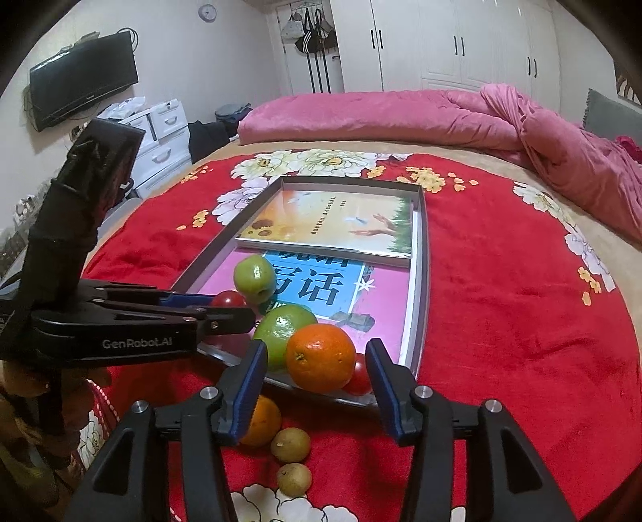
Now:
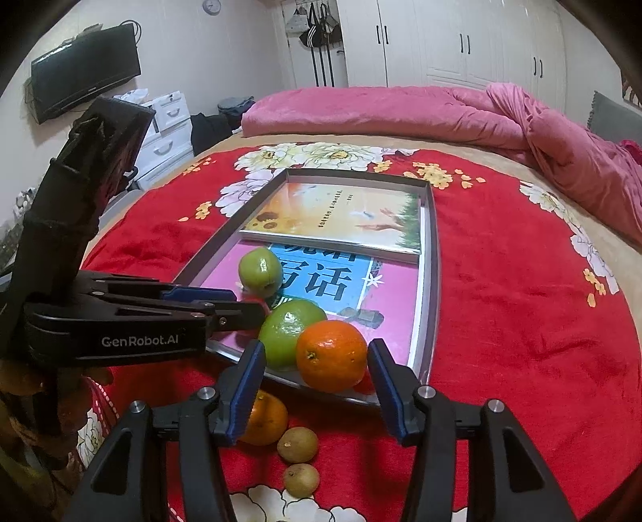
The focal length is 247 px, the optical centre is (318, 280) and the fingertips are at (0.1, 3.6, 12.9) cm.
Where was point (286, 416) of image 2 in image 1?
[279, 417]
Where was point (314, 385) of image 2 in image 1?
[304, 386]
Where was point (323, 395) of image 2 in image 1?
[314, 396]
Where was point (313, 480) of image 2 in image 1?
[305, 479]
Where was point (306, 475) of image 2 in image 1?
[298, 474]
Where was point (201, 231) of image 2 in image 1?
[198, 239]
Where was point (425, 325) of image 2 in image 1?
[416, 327]
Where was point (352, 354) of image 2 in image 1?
[339, 355]
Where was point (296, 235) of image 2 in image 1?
[290, 242]
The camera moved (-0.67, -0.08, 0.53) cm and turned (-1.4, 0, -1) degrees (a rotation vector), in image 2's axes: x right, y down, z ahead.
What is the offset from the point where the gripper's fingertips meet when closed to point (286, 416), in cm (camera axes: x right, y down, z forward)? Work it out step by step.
Same point in image 1: (279, 417)
Lens distortion: too large to triangulate
Depth ≈ 13.7 cm
Right of the camera ≈ -2.0 cm
Down from the camera ≈ 8.5 cm
From the fingertips = (right, down, depth) - fingertips = (-2.0, 8.5, 13.7) - (0.1, 3.6, 12.9) = (-2.1, 4.9, 0.8) cm
If I closed now, would that point be between the fingertips? no
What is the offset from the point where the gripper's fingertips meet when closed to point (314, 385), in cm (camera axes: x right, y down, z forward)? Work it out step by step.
Same point in image 1: (304, 386)
Lens distortion: small
Without the rotation = (304, 386) rotated by (1.4, 0, 1) degrees = (302, 379)
Parallax in x = 302 - 314 = -12 px
Pixels from centre = 302 - 318 = -16 px
Depth = (focal length × move right - pixels from centre × move ahead) / parallax = (247 × (-0.67) - (-16) × 0.53) / (-12) = (-165.49 - (-8.48)) / (-12) = -157.01 / (-12) = 13.1 cm
Right of the camera ≈ -0.2 cm
Down from the camera ≈ 5.9 cm
From the fingertips = (right, down, depth) - fingertips = (-0.2, 5.9, 13.1) - (0.1, 3.6, 12.9) = (-0.3, 2.3, 0.2) cm
If I closed now, would that point be between the fingertips? no
